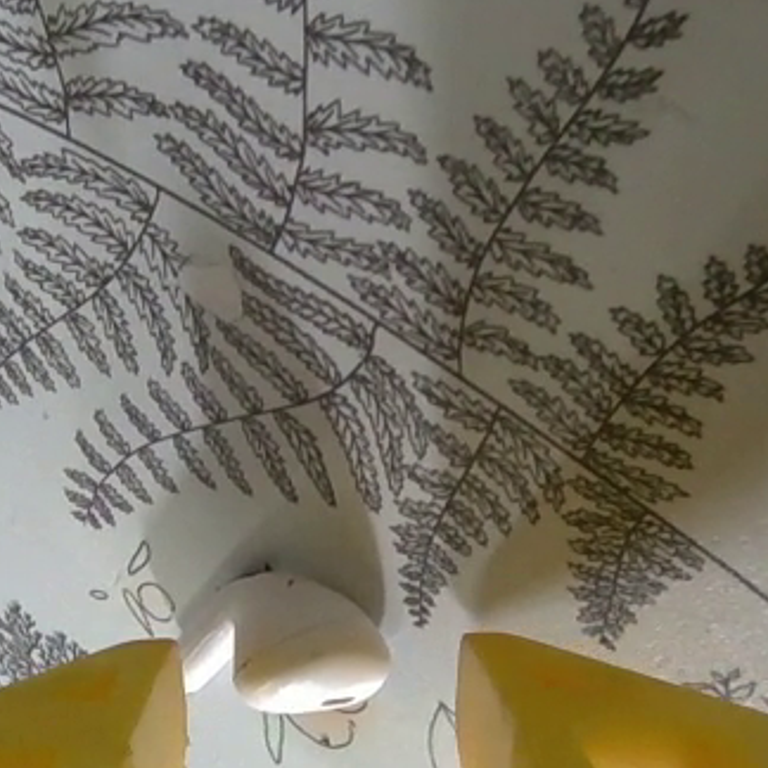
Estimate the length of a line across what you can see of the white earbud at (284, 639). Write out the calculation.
True size ≈ 1.4 cm
Opposite edges: (284, 574), (284, 712)
Size in pixels = 712 - 574 = 138 px
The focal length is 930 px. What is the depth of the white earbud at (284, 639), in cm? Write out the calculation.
Distance from the camera = focal length · true size / size in pixels = 930 · 1.4 / 138 = 9.4 cm
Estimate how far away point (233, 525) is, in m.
0.105
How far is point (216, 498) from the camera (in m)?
0.105
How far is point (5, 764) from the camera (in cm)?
7.2
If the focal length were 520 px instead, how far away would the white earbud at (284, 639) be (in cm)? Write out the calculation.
Distance from the camera = focal length · true size / size in pixels = 520 · 1.4 / 138 = 5.3 cm
